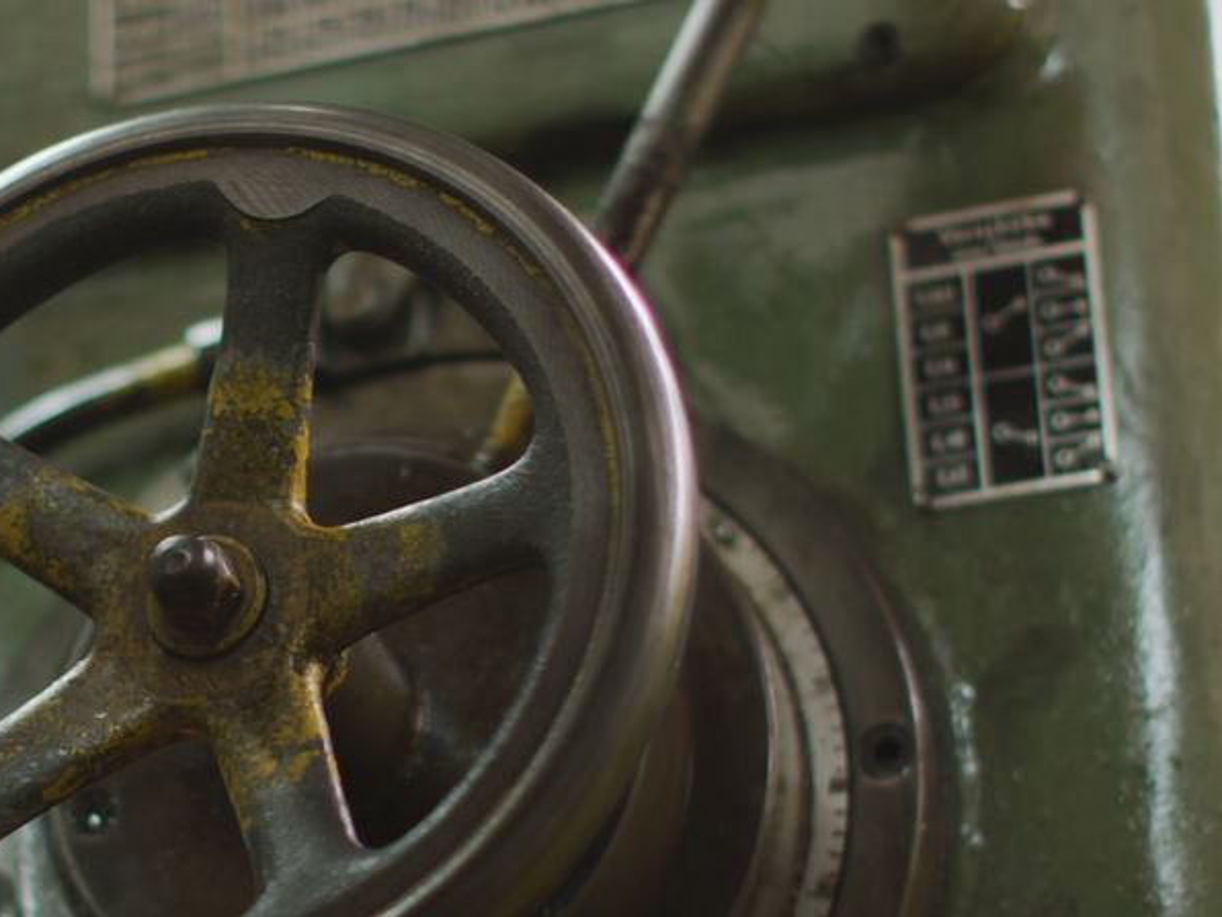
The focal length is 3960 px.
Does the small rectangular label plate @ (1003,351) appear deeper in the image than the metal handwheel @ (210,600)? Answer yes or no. Yes.
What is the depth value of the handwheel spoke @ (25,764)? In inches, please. 37.6
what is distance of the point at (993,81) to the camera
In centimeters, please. 110.6
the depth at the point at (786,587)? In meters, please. 1.090
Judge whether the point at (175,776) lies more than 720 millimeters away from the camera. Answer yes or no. Yes.
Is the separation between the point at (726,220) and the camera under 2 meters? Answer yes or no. Yes.
